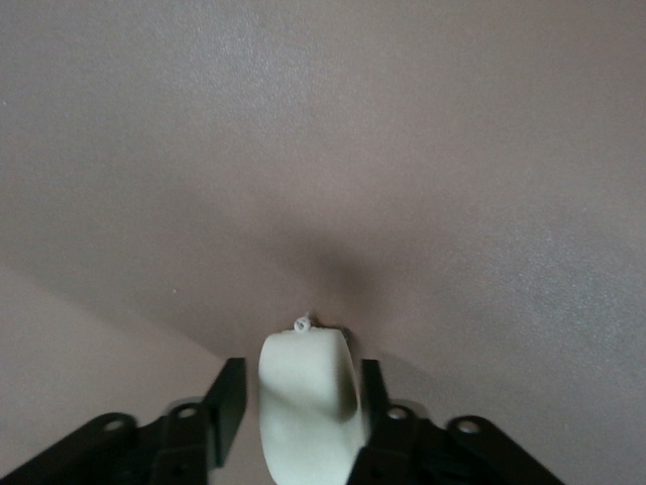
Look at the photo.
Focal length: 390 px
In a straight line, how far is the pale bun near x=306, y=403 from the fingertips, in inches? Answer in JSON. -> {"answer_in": 0.7}
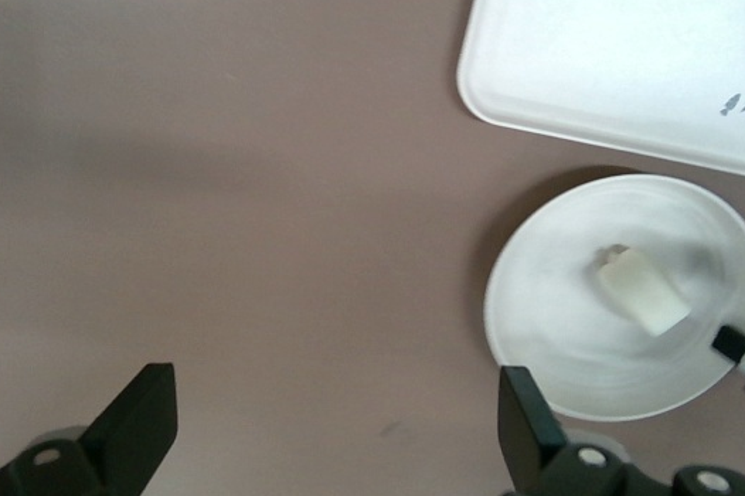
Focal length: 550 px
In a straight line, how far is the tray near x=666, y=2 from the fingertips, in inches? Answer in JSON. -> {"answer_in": 13.3}
